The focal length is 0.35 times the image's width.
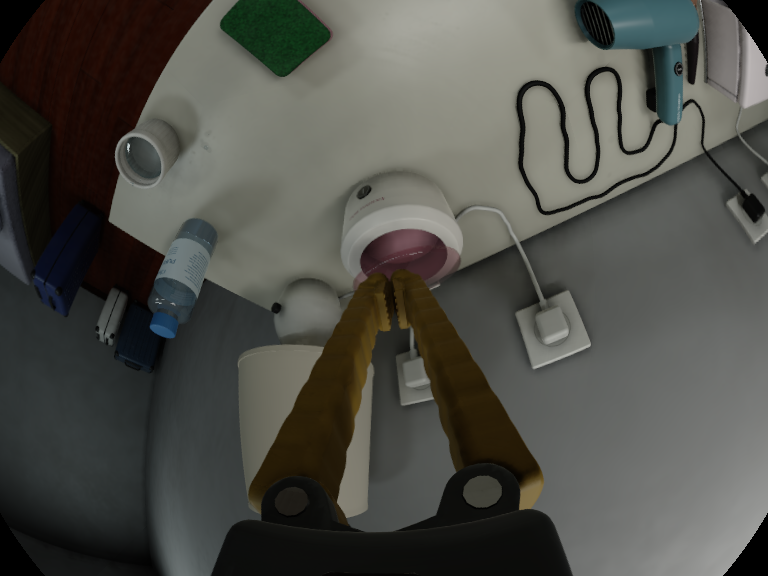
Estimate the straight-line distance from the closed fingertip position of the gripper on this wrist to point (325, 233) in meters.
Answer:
0.157

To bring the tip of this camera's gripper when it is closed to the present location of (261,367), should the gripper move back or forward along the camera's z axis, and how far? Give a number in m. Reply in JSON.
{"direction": "forward", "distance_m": 0.046}

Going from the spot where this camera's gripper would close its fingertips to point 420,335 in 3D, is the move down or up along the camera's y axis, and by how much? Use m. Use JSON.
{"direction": "down", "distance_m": 0.018}

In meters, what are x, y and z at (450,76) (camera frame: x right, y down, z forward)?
(0.060, -0.192, 0.186)

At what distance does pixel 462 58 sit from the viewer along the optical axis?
0.557ft

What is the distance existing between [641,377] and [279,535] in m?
0.373

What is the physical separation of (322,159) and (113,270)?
2.492 metres

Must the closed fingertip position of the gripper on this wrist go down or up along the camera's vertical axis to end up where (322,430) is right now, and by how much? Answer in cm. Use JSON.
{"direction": "down", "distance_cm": 4.1}

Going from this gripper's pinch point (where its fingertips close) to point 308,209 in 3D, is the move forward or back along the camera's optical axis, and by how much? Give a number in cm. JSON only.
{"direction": "forward", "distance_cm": 7.2}

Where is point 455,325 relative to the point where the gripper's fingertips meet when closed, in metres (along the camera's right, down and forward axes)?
(0.102, 0.051, 0.163)

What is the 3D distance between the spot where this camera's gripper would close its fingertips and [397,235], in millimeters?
89

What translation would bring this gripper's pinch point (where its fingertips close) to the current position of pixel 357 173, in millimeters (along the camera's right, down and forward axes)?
(-36, -130, 38)

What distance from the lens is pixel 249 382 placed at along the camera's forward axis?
27.8 cm

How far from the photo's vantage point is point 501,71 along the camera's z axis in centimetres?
17.7

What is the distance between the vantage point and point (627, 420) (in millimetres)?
193

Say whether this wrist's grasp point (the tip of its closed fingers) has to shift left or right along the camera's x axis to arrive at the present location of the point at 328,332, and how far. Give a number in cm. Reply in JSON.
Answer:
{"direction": "left", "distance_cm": 8.8}

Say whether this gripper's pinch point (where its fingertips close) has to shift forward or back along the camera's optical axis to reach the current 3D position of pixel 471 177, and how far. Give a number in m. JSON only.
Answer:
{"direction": "forward", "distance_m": 0.050}

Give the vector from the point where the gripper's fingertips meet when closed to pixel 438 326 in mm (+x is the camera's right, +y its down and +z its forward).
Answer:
(21, 13, -100)

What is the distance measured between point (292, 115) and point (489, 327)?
14.12 inches

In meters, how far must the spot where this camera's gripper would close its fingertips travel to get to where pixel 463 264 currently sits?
0.227
